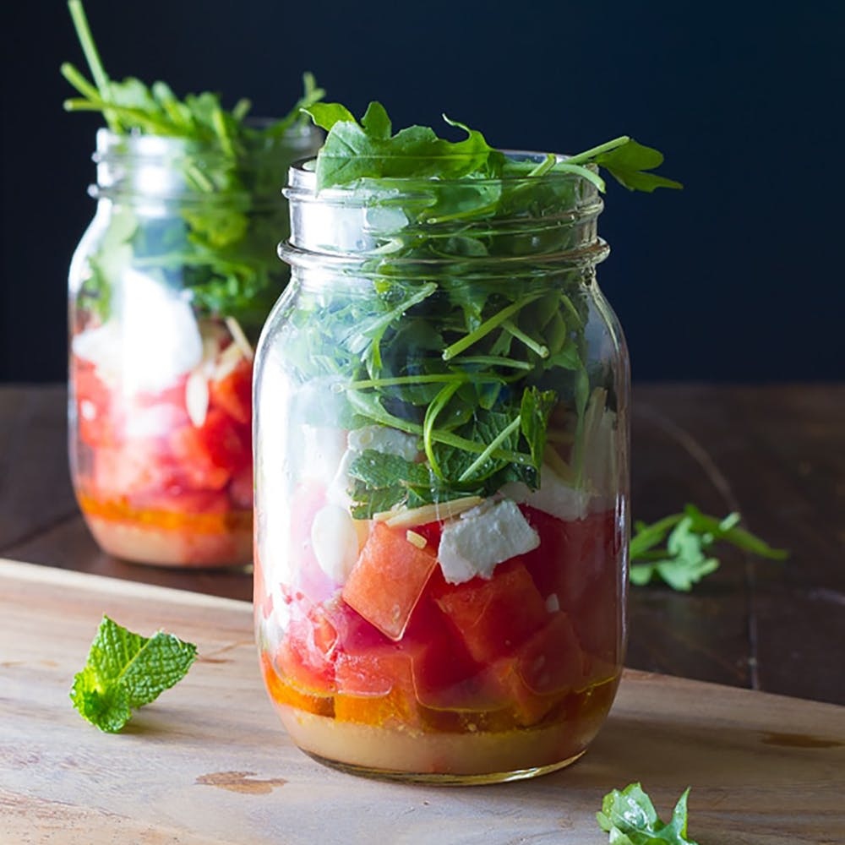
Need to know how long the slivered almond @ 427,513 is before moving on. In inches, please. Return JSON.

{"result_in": 0.9}

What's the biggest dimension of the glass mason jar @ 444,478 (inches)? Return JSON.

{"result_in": 4.9}

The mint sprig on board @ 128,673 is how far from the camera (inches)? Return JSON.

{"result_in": 21.4}

